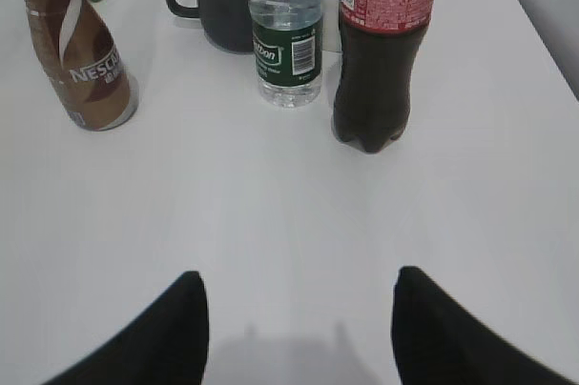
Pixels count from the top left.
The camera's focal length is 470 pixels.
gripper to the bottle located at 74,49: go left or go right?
left
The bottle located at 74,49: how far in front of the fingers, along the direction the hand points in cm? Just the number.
24.9
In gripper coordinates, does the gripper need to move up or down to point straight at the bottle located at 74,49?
up
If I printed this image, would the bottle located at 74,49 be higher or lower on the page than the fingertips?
higher
